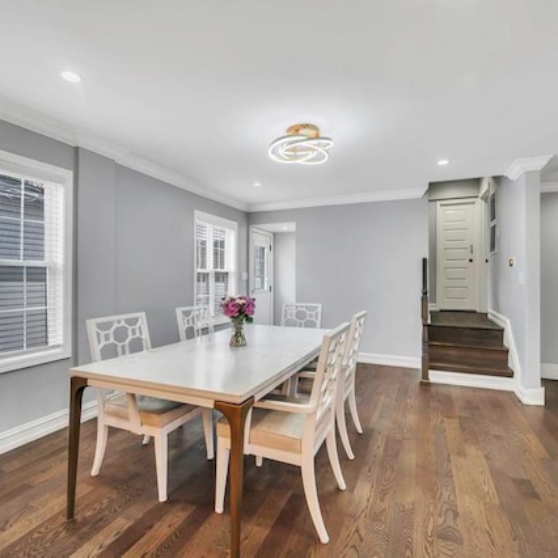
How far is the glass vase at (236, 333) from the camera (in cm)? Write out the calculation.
Opposite edges: (238, 319), (238, 347)
Physical size ≈ 20.7 cm
Size in the image = 347 − 319 = 28 px
Focal length ≈ 330 px
Depth = focal length × physical size / size in the image = 330 × 20.7 / 28 = 244.0 cm
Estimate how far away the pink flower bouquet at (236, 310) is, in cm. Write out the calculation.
Opposite edges: (220, 306), (256, 306)
Physical size ≈ 26.3 cm
Size in the image = 256 − 220 = 36 px
Depth = focal length × physical size / size in the image = 330 × 26.3 / 36 = 241.1 cm
